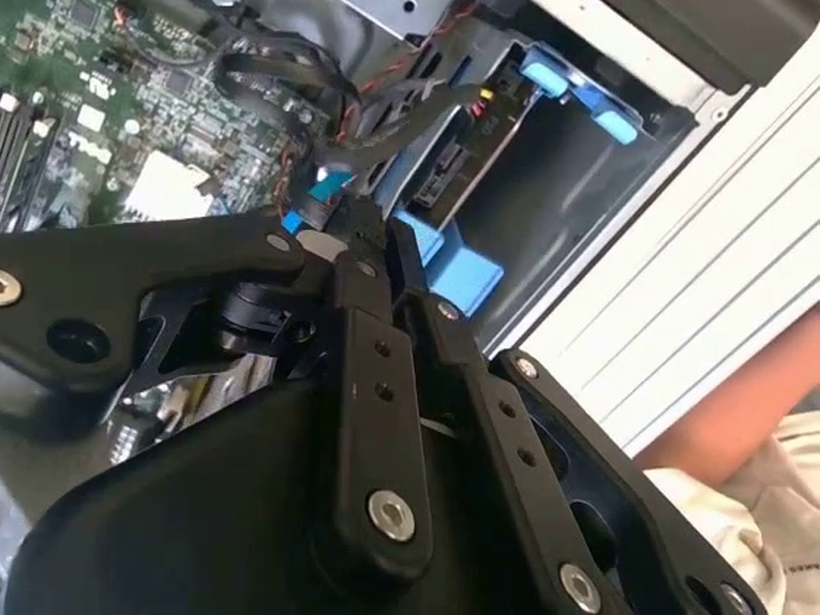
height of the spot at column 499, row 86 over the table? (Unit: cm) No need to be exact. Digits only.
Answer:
14
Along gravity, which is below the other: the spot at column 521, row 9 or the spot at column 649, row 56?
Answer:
spot at column 521, row 9
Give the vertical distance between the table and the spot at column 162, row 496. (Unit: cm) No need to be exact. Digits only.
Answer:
30
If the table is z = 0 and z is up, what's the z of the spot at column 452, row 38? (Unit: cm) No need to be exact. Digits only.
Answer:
8
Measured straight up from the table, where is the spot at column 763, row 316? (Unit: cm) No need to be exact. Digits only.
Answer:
0
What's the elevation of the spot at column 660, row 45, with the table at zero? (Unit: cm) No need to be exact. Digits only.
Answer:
16
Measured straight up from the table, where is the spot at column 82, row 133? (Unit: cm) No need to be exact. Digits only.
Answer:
0
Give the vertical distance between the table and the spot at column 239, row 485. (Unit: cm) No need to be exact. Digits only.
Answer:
30
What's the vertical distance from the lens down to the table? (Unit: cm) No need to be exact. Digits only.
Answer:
35
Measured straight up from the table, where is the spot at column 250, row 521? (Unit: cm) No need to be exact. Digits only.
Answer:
30
